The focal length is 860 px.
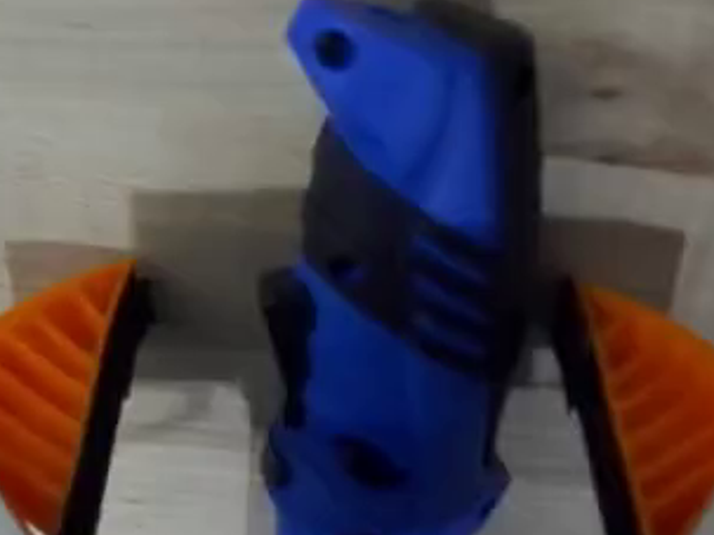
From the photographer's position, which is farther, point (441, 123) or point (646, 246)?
point (646, 246)

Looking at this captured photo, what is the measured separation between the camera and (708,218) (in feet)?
0.662

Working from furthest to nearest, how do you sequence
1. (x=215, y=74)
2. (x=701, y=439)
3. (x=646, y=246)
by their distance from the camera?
(x=646, y=246), (x=215, y=74), (x=701, y=439)

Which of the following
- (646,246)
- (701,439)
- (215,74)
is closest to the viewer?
(701,439)

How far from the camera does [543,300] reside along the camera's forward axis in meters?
0.211

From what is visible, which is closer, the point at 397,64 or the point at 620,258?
the point at 397,64

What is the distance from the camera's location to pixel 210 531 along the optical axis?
0.243 metres

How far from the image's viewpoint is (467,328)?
0.171 metres

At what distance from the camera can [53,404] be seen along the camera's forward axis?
0.167 m

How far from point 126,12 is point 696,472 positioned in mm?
141

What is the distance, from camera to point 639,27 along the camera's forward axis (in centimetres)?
18.1

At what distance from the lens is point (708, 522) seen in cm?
13.2

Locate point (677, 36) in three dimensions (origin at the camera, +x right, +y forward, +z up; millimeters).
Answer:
(68, 182, 49)

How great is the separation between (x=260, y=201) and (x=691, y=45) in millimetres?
99

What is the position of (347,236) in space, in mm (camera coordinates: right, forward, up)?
(-2, 177, 6)

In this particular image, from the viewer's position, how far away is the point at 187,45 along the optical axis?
0.180 metres

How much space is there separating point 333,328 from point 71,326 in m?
0.055

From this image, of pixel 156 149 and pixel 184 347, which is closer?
pixel 156 149

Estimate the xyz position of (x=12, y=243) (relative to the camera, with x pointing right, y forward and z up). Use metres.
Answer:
(-0.080, 0.200, 0.005)

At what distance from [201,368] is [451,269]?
0.082 metres

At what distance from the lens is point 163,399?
0.726 ft

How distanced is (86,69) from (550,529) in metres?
0.174

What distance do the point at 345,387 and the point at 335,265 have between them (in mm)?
26
